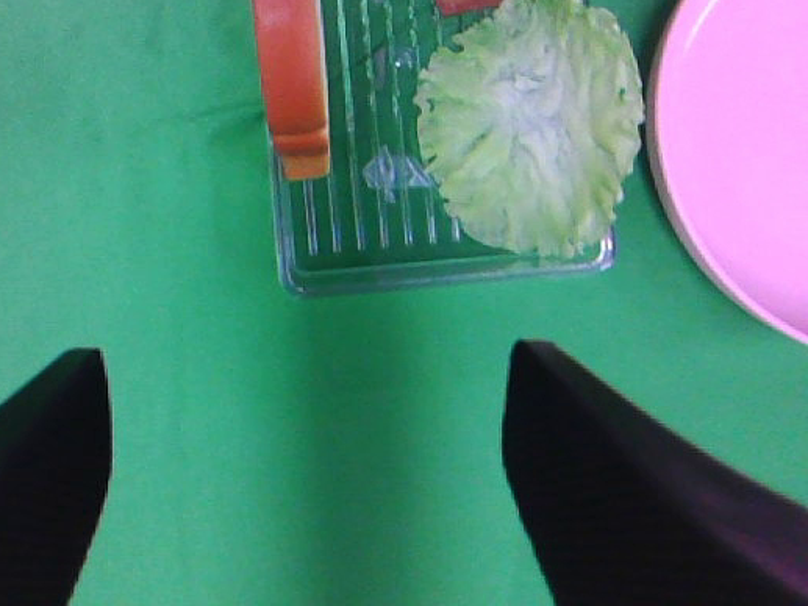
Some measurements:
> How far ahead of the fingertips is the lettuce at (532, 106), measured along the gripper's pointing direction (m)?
Around 0.229m forward.
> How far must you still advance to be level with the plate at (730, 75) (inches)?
9.8in in the pointing direction.
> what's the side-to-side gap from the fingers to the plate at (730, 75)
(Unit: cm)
Maybe 19.9cm to the right.
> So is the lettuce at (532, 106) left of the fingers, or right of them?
right
